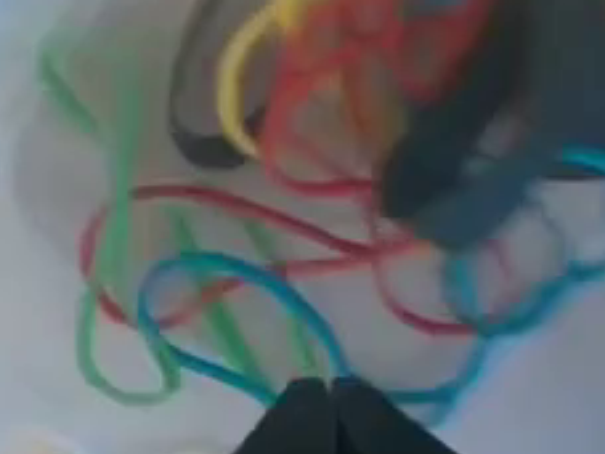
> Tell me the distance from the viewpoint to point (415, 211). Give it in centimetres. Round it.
16 cm or so.
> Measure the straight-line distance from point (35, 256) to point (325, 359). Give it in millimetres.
It comes to 69 mm.
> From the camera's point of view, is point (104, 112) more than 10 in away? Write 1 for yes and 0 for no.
0
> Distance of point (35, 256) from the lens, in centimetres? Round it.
I'd say 19 cm.
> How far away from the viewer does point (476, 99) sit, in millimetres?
Around 152 mm.
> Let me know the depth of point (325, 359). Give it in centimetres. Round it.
Roughly 20 cm from the viewpoint.
